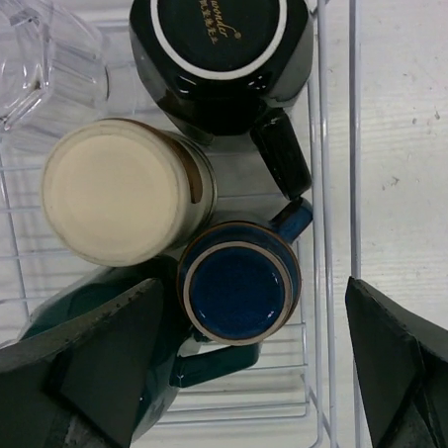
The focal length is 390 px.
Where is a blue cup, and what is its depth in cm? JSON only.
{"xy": [238, 294], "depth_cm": 18.0}
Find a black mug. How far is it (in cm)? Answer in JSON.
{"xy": [219, 50], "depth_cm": 13.3}
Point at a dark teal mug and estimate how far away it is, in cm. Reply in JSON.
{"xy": [58, 305], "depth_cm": 17.0}
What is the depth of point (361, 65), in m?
0.247
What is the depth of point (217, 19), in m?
0.133
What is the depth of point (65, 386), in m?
0.082
